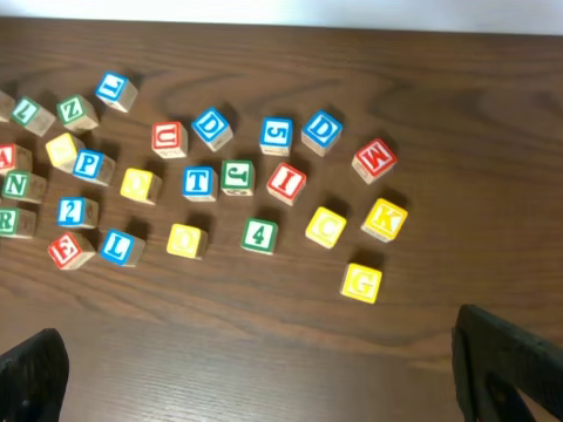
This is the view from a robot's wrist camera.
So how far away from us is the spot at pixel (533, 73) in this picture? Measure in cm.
41.7
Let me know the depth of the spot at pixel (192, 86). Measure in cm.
43.6
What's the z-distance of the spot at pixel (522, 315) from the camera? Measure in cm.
37.5
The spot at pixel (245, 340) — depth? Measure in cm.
38.4
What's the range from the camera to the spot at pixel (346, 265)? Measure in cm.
39.1
